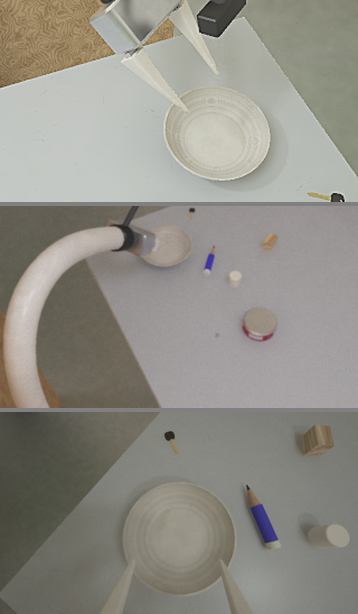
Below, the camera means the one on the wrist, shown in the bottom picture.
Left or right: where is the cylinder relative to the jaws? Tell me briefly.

Right for the cylinder.

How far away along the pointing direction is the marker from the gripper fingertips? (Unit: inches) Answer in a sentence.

The marker is 3.6 inches ahead.

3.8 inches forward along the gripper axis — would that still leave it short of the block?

yes

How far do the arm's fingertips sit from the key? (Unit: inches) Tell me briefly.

9.5 inches away.

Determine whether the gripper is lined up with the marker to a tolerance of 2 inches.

no

